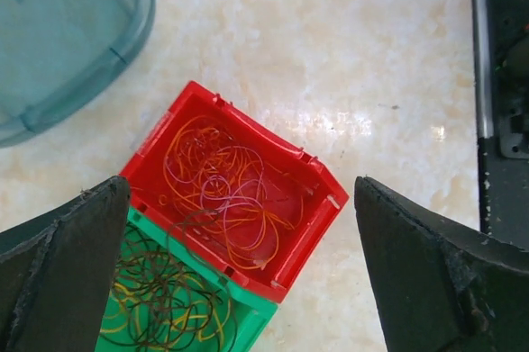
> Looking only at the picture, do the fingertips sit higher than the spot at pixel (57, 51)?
No.
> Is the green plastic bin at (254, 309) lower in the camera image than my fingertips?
Yes.
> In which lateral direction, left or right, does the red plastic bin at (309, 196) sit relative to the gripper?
Right.
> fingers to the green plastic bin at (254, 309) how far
22.5cm.
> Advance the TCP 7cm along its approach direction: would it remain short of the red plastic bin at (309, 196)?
Yes.
